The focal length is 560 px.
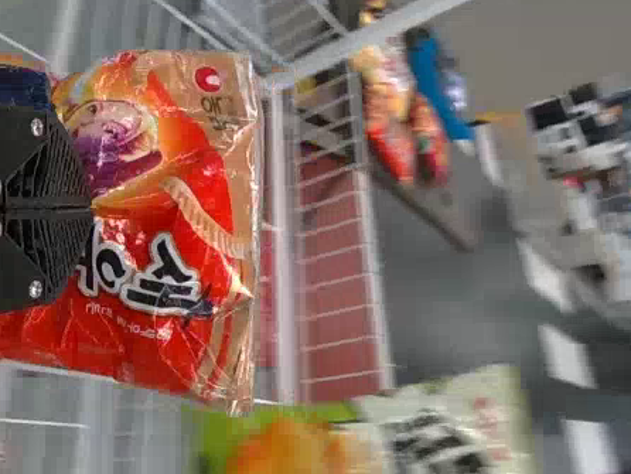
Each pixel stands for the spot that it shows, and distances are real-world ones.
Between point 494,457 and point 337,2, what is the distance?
1.255 metres

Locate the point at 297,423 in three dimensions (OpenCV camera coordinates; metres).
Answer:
(-0.012, 0.124, 0.378)

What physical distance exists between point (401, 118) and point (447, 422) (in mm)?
1114

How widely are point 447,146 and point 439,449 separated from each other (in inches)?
56.69

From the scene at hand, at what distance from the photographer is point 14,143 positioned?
0.134 metres

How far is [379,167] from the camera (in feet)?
4.274

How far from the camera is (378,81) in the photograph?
134.2 cm

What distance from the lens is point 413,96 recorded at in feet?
4.973

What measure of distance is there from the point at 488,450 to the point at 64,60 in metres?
0.383

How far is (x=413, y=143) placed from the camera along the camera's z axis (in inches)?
56.93

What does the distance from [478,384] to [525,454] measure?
0.051m

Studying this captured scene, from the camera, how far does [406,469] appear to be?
14.05 inches

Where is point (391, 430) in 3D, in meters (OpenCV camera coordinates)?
(0.048, 0.126, 0.373)

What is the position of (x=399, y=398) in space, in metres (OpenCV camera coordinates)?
(0.057, 0.110, 0.392)

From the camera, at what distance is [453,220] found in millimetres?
1661

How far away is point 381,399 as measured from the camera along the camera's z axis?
392 millimetres

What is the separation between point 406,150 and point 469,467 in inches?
43.08

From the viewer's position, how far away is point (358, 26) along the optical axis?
1.414 metres
